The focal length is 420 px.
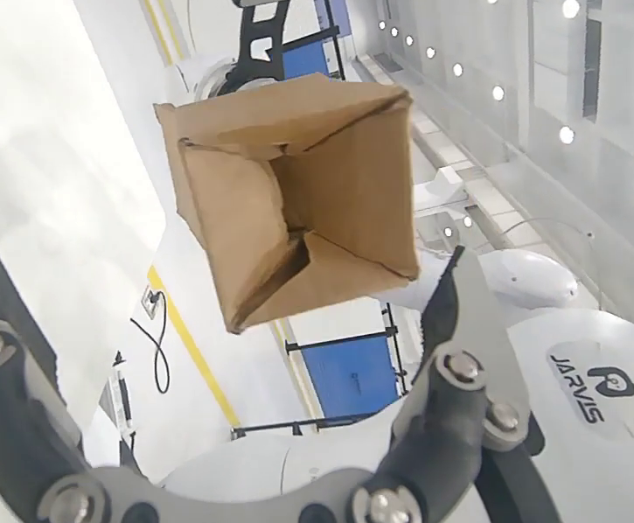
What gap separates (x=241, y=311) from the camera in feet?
0.537

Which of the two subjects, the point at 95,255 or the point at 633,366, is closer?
the point at 633,366

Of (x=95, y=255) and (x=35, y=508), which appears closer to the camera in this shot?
(x=35, y=508)

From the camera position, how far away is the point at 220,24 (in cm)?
259.2

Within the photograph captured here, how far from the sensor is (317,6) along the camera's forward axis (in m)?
2.604

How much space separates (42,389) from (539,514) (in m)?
0.087

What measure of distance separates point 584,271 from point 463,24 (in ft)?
12.745

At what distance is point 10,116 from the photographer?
1.270 feet

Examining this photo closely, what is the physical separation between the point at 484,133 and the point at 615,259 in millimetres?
2591

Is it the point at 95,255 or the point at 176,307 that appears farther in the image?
the point at 176,307

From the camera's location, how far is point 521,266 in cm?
61.1

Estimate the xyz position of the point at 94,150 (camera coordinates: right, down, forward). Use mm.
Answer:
(-320, -159, 550)

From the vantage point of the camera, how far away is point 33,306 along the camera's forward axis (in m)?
0.389

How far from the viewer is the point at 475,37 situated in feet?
20.765

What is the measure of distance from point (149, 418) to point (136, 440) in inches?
5.13

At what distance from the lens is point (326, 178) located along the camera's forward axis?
0.172 m

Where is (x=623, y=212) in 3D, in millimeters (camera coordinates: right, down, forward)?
(3395, -559, 5174)

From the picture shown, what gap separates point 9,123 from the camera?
386 mm

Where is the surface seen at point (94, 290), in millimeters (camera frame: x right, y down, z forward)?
(-284, 40, 502)

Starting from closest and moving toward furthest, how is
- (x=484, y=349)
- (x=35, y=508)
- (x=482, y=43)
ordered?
(x=35, y=508) → (x=484, y=349) → (x=482, y=43)

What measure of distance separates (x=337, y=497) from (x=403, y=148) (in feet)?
0.386

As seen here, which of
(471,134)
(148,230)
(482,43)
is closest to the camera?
(148,230)

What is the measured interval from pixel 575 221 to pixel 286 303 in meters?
6.463
